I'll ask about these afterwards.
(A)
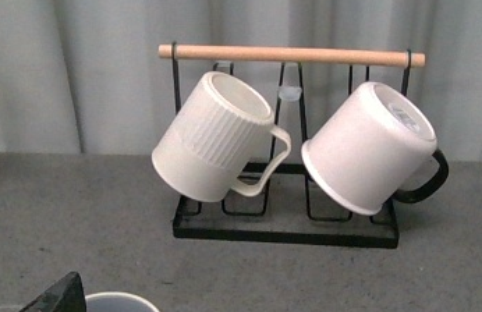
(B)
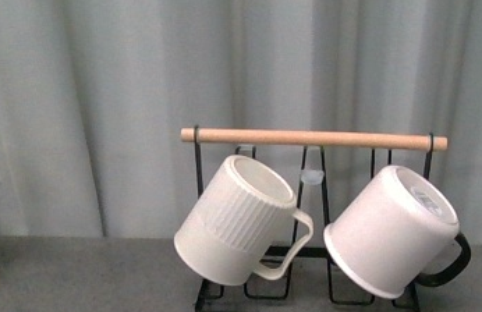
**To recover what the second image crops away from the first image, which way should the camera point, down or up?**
down

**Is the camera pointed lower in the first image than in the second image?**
yes

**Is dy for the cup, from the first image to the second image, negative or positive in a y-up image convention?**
negative

